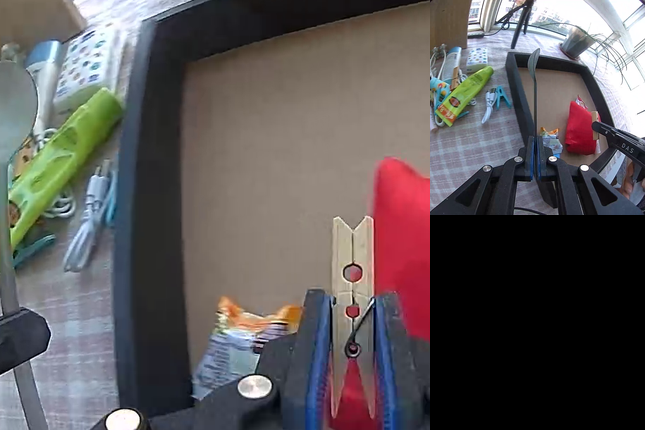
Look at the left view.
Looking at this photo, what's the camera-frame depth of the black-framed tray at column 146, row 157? About 24.3 cm.
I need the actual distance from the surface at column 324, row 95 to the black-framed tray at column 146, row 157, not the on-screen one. About 11.0 cm.
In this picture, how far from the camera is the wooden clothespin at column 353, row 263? About 12.2 cm.
